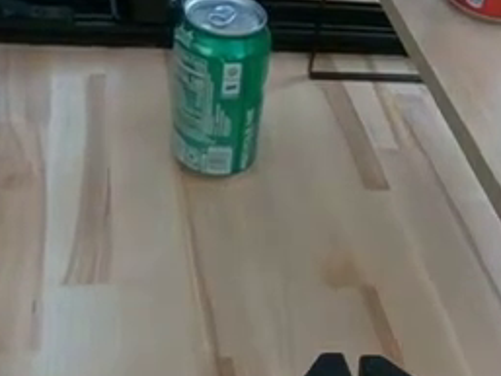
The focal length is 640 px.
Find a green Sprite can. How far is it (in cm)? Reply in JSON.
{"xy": [221, 32], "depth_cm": 40.1}
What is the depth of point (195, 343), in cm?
39.3
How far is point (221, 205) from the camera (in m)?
0.474
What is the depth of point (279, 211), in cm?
48.0
